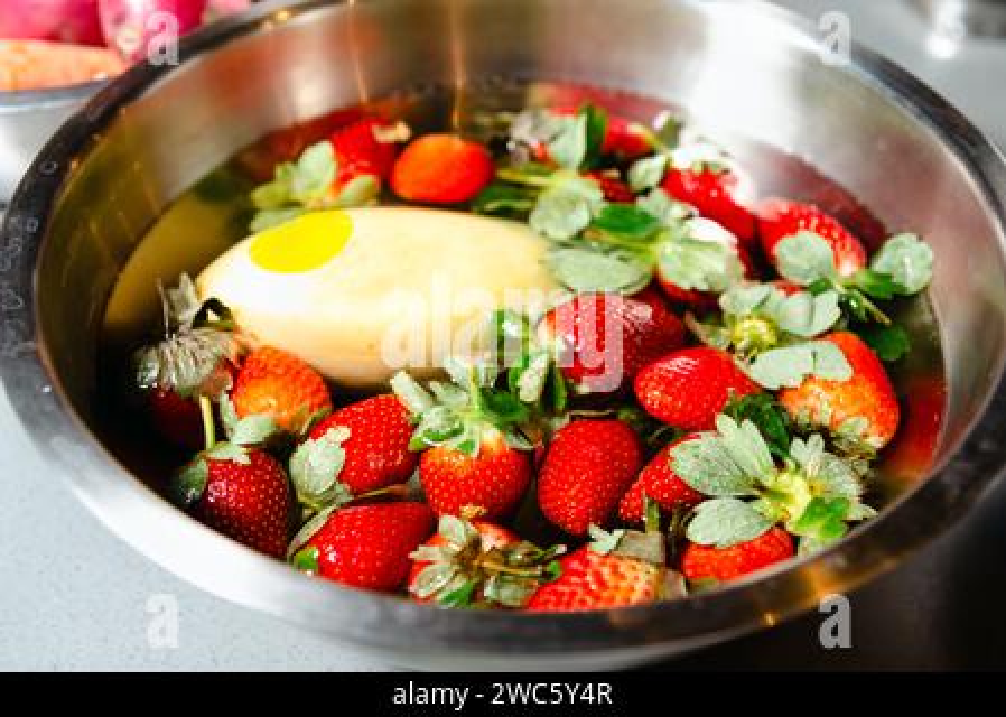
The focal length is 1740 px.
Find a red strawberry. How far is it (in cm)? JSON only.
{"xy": [478, 565], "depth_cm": 45.7}
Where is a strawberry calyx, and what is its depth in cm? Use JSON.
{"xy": [767, 487], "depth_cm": 47.4}
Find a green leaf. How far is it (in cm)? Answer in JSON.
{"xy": [597, 272], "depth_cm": 53.4}
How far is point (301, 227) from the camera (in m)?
0.544
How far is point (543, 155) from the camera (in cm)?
58.6
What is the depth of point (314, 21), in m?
0.571
